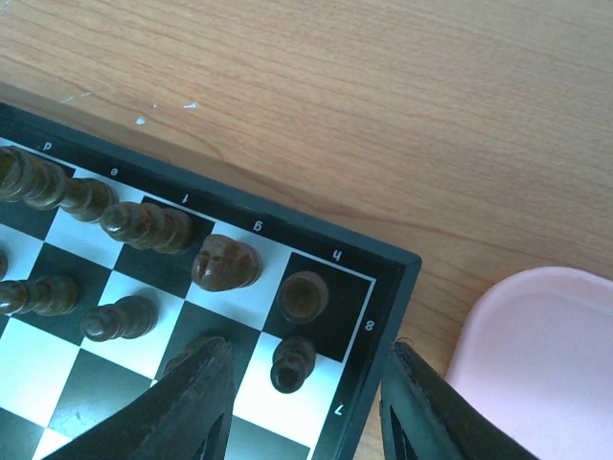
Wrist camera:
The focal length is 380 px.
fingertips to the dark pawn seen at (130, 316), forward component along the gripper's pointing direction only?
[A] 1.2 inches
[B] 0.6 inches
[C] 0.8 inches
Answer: [A] 1.2 inches
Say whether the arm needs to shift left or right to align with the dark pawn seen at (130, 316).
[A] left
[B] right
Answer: [A] left
